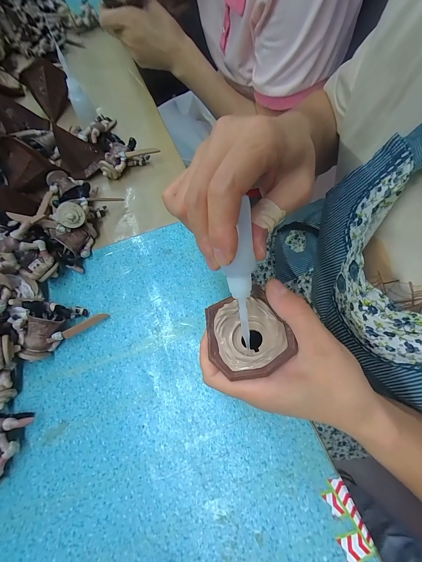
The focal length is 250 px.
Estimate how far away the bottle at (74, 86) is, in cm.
32.2
